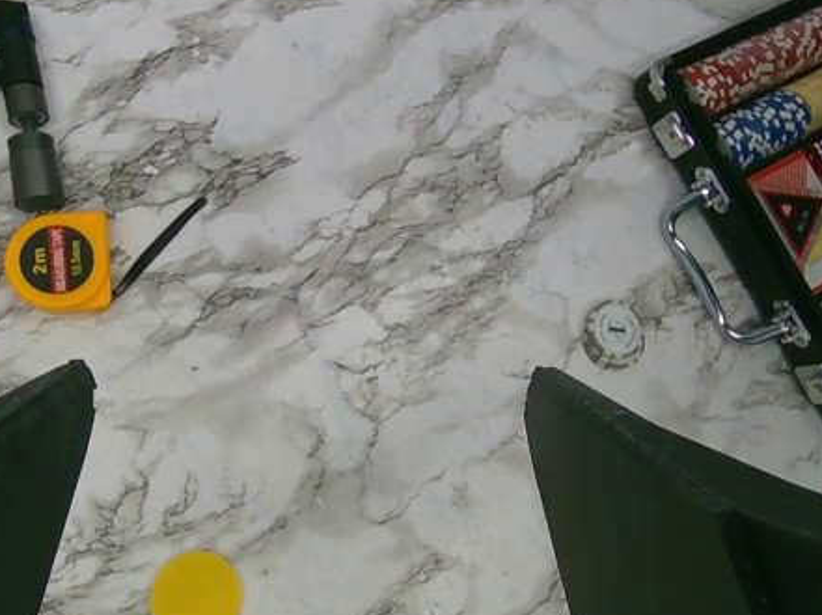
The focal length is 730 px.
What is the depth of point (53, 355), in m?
0.415
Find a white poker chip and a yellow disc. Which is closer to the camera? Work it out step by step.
White poker chip: pixel (614, 336), depth ~ 48.2 cm
Yellow disc: pixel (198, 587), depth ~ 40.4 cm
Depths: 40.4 < 48.2
Answer: yellow disc
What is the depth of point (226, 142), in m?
0.464
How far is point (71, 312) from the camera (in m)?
0.419
